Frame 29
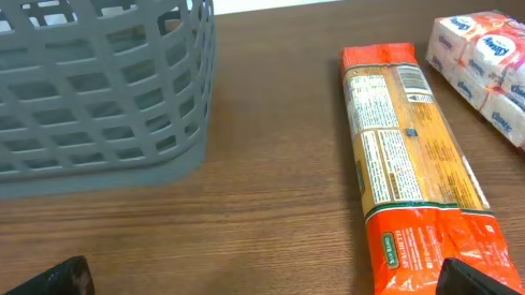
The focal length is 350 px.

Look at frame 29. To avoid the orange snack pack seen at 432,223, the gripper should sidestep left.
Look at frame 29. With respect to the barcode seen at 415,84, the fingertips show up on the left side of the frame.
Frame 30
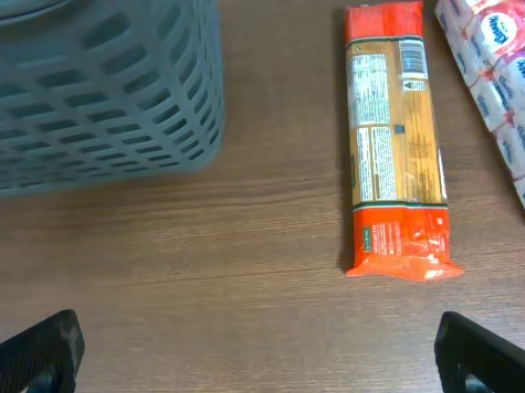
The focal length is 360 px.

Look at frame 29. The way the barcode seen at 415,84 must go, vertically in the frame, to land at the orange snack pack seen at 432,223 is down.
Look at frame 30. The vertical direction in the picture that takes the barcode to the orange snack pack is down.
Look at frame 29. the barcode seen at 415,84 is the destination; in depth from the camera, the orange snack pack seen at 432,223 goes farther
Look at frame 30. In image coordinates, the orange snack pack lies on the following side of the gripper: right.
